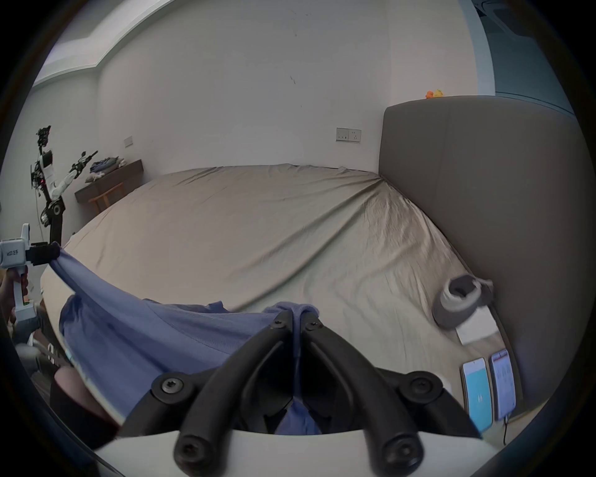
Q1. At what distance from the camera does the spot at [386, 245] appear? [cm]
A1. 45.7

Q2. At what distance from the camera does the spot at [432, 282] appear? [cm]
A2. 33.5

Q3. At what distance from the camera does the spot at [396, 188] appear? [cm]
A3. 85.8

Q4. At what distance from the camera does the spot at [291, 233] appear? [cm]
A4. 50.0

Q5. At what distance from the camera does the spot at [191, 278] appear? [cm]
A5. 35.8

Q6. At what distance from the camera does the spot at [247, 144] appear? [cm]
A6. 117.3

